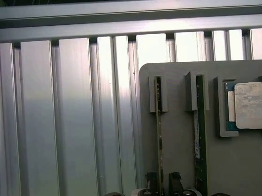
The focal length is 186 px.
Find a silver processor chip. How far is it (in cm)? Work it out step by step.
Position in the image: (256, 105)
Endpoints: (256, 82), (257, 128)
Apparent span = sqrt((257 - 256)**2 + (128 - 82)**2) = 46 px
True span ~ 4.3 cm
Distance = focal length * true span / apparent span = 186 * 4.3 / 46 = 17.4 cm
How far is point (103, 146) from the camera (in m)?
0.187
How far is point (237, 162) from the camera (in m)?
0.181
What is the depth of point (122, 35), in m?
0.191
